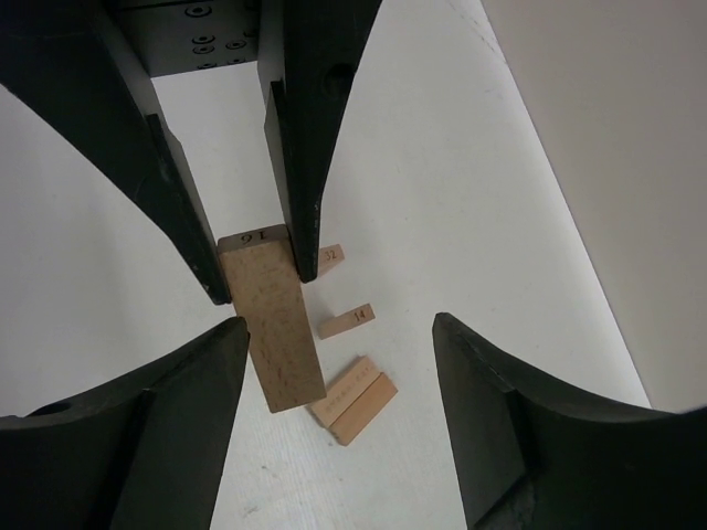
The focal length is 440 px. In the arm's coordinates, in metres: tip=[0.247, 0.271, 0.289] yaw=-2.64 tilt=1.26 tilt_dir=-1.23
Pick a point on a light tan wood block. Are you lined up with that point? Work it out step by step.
Light tan wood block: pixel (256, 258)
Where the gripper would land if it went straight down: (315, 337)
Offset right in the picture ≈ -0.028 m
Offset up in the picture ≈ 0.021 m
Picture right, in the arm's axes = (cos(yaw), sin(yaw)) = (cos(-2.64), sin(-2.64)) = (-0.877, -0.481)
Picture up, in the arm's axes = (-sin(yaw), cos(yaw)) = (0.481, -0.877)
Move = offset right · picture right + offset up · picture up = -0.028 · (-0.877, -0.481) + 0.021 · (0.481, -0.877) = (0.035, -0.005) m
Target = tip + move = (0.247, 0.271) + (0.035, -0.005) = (0.282, 0.266) m
Length of the move = √(0.035² + (-0.005)²) = 0.035 m
Lined up (within 0.02 m)? 0.035 ≥ 0.02, so no
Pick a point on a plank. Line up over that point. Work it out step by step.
Plank: pixel (345, 391)
Where the gripper would land if it went straight down: (315, 337)
Offset right in the picture ≈ 0.113 m
Offset up in the picture ≈ -0.002 m
Picture right, in the arm's axes = (cos(yaw), sin(yaw)) = (cos(-2.64), sin(-2.64)) = (-0.877, -0.481)
Picture up, in the arm's axes = (-sin(yaw), cos(yaw)) = (0.481, -0.877)
Move = offset right · picture right + offset up · picture up = 0.113 · (-0.877, -0.481) + (-0.002) · (0.481, -0.877) = (-0.100, -0.053) m
Target = tip + move = (0.247, 0.271) + (-0.100, -0.053) = (0.147, 0.218) m
Length of the move = √((-0.100)² + (-0.053)²) = 0.113 m
Lined up to begin with (within 0.02 m)? 0.113 ≥ 0.02, so no
